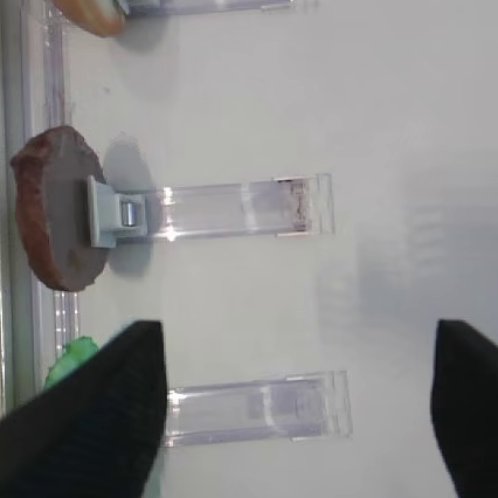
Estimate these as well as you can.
[request] Would you say the racks at pixel (244, 207) is less than 4 in from the gripper's fingertips? Format: JSON
[reply] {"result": false}
